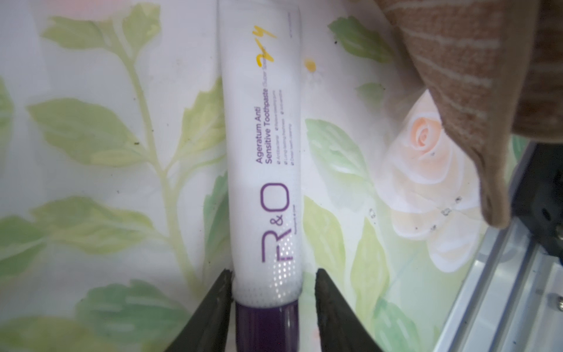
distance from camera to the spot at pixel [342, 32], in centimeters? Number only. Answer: 13
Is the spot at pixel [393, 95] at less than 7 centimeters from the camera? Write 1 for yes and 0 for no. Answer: 0
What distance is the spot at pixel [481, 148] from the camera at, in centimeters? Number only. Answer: 8
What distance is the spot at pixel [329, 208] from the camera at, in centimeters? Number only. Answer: 11
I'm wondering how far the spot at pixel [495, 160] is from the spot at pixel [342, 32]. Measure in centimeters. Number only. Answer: 10
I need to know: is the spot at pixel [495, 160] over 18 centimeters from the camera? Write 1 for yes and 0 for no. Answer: 0
